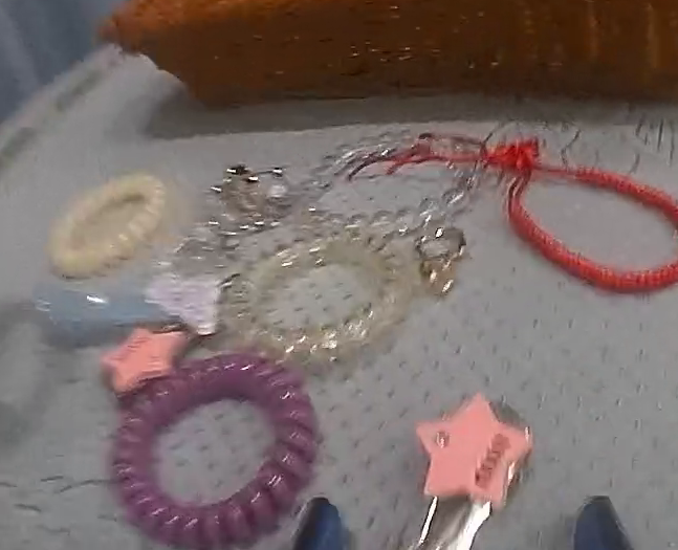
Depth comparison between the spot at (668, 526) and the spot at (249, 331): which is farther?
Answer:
the spot at (249, 331)
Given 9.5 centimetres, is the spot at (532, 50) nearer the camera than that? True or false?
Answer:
false
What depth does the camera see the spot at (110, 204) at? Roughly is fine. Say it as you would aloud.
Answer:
twenty-six centimetres
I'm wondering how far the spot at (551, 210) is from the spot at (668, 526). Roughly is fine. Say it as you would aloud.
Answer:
ten centimetres
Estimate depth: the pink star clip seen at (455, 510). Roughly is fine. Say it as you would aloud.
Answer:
twelve centimetres
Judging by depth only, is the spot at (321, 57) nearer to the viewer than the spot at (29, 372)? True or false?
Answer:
false
